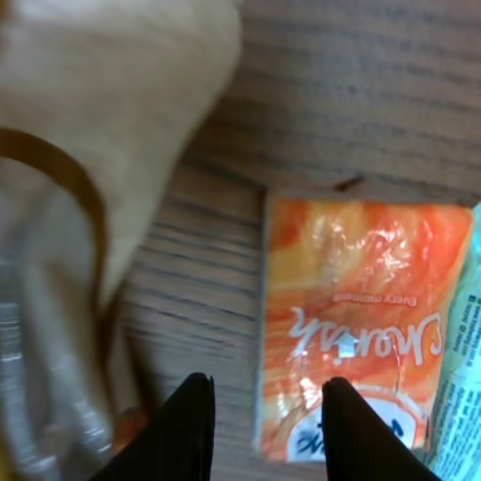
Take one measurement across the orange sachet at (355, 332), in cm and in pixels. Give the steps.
Real span: about 5.0 cm
Edge pixels: (265, 327), (443, 337)
Span in the image = sqrt((443 - 265)^2 + (337 - 327)^2) = 178 px
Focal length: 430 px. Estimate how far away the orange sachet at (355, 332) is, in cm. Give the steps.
Depth = focal length * real span / span in the image = 430 * 5.0 / 178 = 12.1 cm
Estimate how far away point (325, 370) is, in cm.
11.9
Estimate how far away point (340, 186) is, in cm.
12.8
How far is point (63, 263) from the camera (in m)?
0.11
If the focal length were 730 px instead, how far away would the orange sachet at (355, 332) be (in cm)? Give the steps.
Depth = focal length * real span / span in the image = 730 * 5.0 / 178 = 20.5 cm
